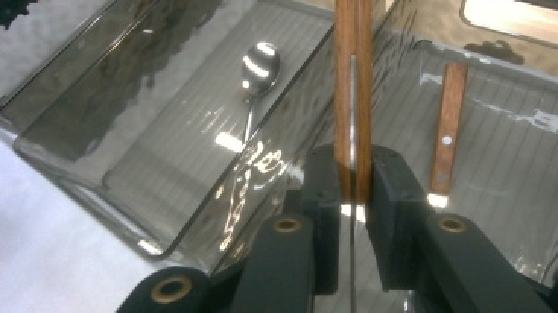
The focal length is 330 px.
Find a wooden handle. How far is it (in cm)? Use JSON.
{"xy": [455, 75], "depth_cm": 24.0}
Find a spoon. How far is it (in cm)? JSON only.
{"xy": [260, 61], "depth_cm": 28.9}
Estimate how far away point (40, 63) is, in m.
0.372
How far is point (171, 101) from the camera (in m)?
0.315
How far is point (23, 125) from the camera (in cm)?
25.5
